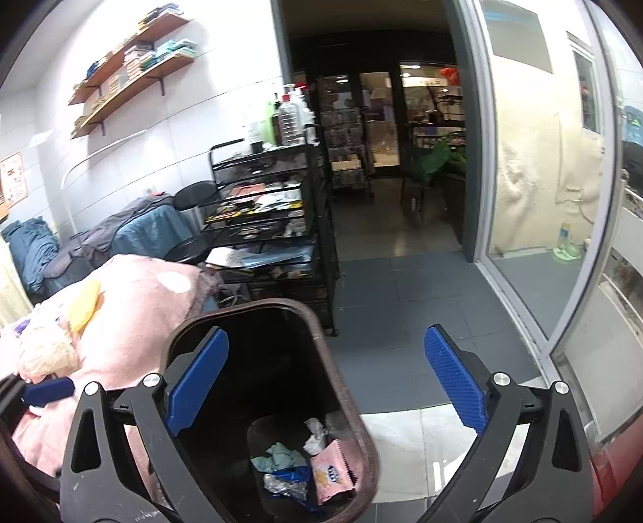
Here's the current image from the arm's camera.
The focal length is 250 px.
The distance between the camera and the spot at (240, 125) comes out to forty-four inches.
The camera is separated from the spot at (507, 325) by thirty-seven inches.
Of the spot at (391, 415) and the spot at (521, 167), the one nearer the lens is the spot at (391, 415).
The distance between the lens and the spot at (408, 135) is one hundred forty inches.
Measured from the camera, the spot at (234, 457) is thirteen inches away.
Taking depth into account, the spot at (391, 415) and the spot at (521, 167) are fifty-six inches apart.
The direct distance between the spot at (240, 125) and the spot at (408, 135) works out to one hundred thirty-one inches.
